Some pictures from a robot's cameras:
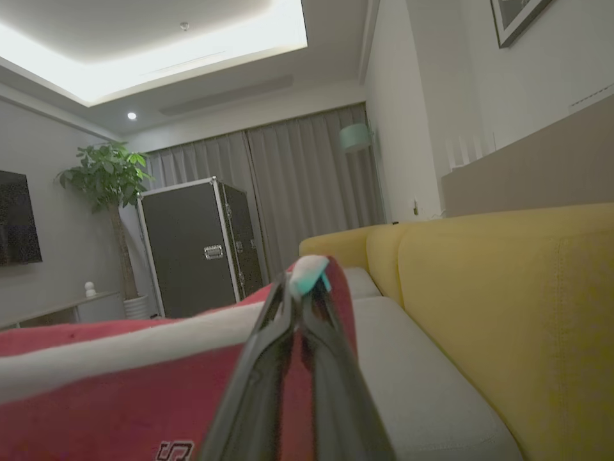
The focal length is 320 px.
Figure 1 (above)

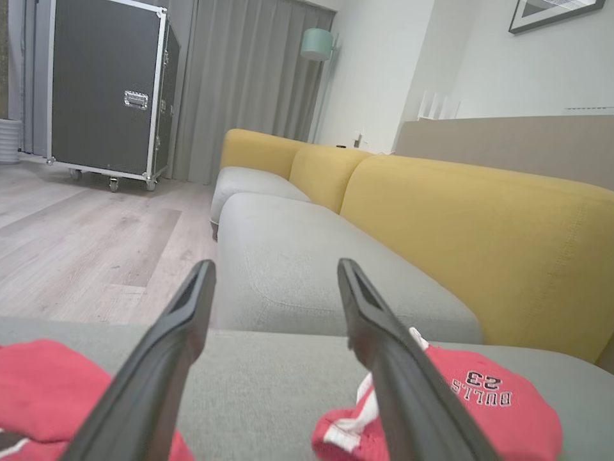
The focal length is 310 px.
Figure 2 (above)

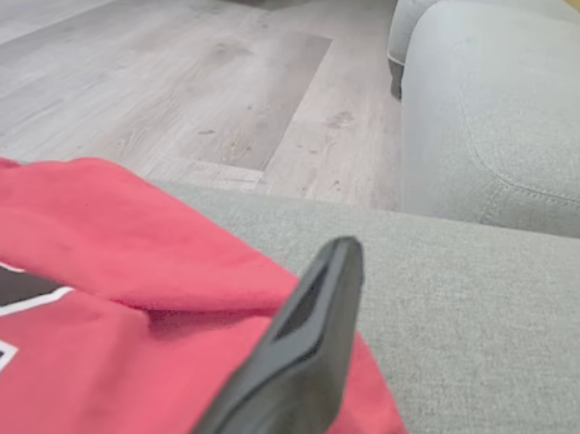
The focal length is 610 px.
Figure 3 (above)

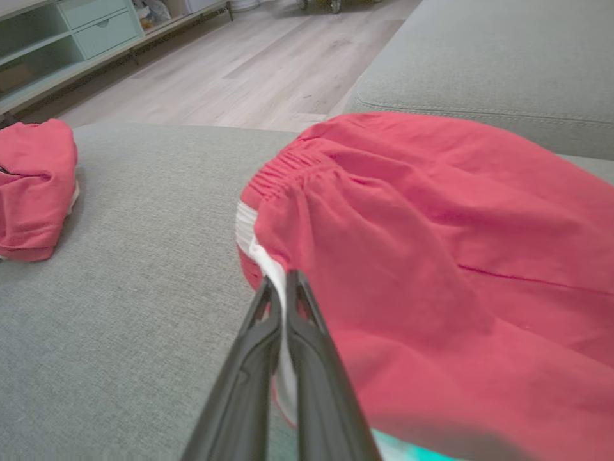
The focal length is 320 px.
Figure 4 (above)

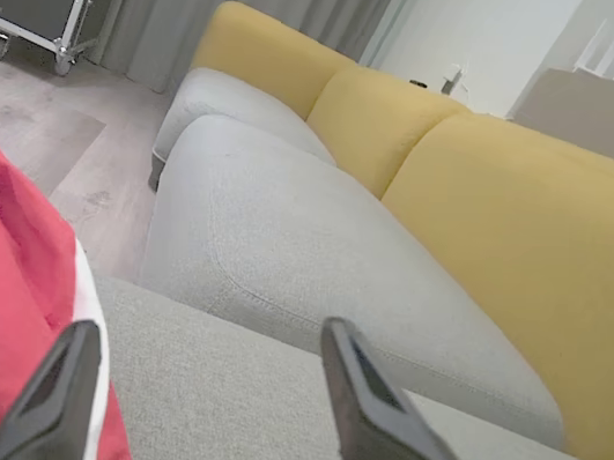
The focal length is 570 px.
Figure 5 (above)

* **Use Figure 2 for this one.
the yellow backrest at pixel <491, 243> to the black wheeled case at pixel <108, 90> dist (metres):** 2.4
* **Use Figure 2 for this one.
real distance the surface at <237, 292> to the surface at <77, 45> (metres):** 2.3
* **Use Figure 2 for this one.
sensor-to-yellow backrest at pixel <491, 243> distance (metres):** 0.8
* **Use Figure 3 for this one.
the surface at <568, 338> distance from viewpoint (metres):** 0.3
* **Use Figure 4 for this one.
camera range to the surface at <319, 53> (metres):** 1.7
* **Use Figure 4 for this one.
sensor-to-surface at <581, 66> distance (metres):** 0.4
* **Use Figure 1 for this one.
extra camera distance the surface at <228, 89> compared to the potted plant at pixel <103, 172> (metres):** 0.5
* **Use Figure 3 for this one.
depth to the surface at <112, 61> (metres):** 1.7
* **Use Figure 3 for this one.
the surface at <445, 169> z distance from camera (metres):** 0.7
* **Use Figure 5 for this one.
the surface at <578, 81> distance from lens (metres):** 1.8
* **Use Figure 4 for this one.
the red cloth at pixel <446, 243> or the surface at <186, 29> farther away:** surface at <186, 29>
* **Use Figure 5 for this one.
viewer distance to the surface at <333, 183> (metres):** 1.3
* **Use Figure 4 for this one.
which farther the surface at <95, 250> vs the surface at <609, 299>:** surface at <95, 250>
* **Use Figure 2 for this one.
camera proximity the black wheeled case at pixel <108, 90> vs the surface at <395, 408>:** surface at <395, 408>
